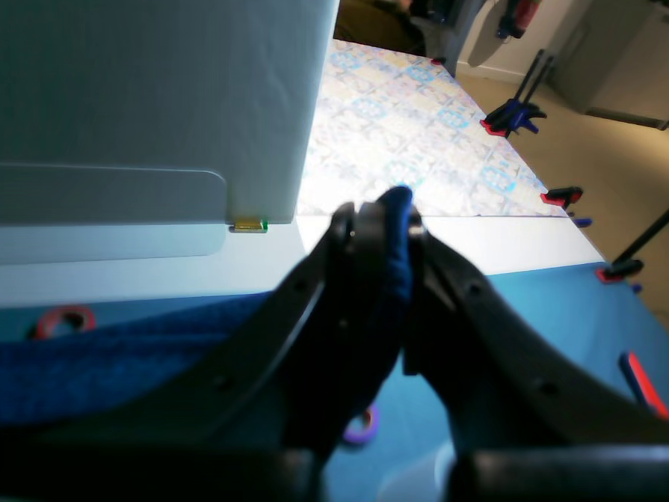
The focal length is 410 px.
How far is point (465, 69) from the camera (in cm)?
271.4
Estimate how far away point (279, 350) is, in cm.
6.5
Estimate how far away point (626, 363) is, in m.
0.62
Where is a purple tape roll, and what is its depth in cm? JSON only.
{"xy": [361, 435], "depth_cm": 43.8}
